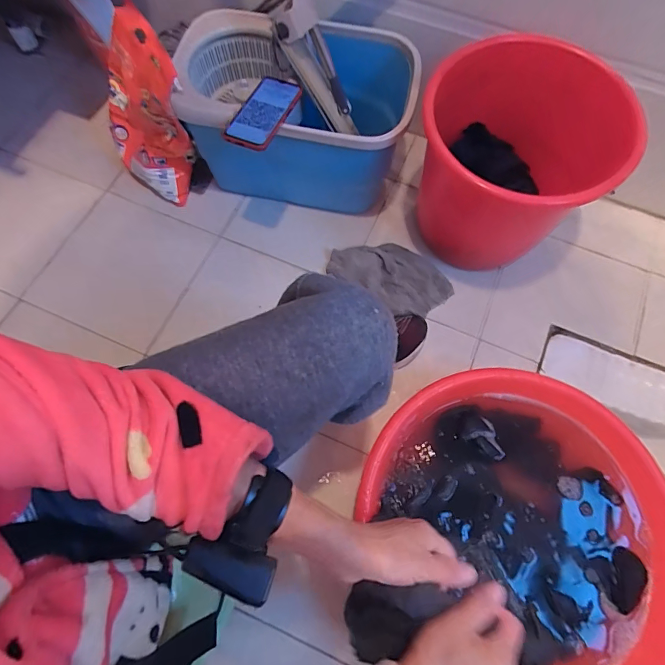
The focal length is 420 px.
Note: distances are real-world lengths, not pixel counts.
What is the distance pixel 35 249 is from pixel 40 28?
58.6 cm

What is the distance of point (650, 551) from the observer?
24.14 inches

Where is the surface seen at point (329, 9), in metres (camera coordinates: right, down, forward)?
(-0.006, -0.671, 0.849)

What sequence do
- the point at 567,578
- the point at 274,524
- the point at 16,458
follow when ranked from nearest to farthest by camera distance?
the point at 16,458, the point at 274,524, the point at 567,578

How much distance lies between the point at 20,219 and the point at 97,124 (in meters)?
0.290

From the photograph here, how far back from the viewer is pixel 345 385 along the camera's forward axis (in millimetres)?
342

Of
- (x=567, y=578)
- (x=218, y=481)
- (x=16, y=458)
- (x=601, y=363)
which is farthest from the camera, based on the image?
(x=601, y=363)

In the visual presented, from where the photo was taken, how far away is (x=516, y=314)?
2.921ft

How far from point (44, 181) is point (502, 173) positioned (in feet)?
3.472

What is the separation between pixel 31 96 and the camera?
3.371ft

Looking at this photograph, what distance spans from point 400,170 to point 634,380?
2.348 feet

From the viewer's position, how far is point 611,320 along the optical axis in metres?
0.853

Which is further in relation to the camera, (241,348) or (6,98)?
(6,98)

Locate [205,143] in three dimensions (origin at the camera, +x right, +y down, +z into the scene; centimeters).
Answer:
(-24.9, -37.1, 81.2)

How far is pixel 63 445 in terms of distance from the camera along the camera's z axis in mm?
257

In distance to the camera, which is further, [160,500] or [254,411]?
[254,411]

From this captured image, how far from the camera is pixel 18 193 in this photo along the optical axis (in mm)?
1009

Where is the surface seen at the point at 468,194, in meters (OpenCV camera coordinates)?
(0.234, -0.237, 0.703)

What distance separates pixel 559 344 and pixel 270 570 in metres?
0.828

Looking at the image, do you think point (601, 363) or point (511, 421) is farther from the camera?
point (601, 363)

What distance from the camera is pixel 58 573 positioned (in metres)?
0.305

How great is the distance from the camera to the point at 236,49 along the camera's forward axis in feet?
2.833

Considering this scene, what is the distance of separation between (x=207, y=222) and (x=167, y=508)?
0.790 metres
